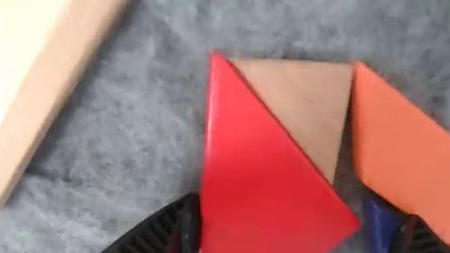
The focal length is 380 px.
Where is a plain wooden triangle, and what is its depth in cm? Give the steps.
Location: (307, 102)
Endpoints: (280, 121), (350, 65)
Apparent size = √((350 − 280)² + (121 − 65)²) = 90 px
True size ≈ 2.3 cm
Distance = focal length × true size ÷ apparent size = 380 × 2.3 ÷ 90 = 9.7 cm
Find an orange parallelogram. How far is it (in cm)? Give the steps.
Location: (413, 157)
Endpoints: (383, 197), (440, 127)
Apparent size = √((440 − 383)² + (197 − 127)²) = 90 px
True size ≈ 2.5 cm
Distance = focal length × true size ÷ apparent size = 380 × 2.5 ÷ 90 = 10.6 cm
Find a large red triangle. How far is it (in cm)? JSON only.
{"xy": [265, 199], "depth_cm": 10.7}
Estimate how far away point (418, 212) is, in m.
0.112
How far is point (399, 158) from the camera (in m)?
0.107
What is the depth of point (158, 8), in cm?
10.0
